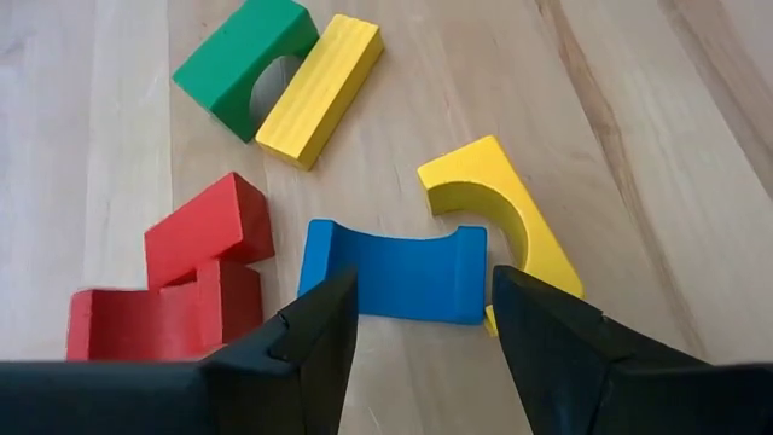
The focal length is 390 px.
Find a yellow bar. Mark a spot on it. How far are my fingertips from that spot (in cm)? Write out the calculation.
Where the fingertips would meet: pixel (426, 289), depth ≈ 11.0 cm
Yellow bar: pixel (321, 90), depth ≈ 17.0 cm
Forward = object depth - fingertip depth = 17.0 - 11.0 = 6.0 cm
Right of the fingertips ≈ -4.0 cm
Down from the fingertips ≈ -7.6 cm
Total distance = √(forward² + right² + down²) = √(6.0² + (-4.0)² + (-7.6)²) = 10.5 cm
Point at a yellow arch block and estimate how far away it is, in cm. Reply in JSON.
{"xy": [501, 207], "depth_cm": 13.5}
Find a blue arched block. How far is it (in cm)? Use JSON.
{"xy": [399, 272], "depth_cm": 14.1}
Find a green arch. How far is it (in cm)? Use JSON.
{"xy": [242, 61], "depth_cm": 16.2}
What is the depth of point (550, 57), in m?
0.170
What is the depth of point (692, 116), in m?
0.152
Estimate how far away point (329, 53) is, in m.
0.176
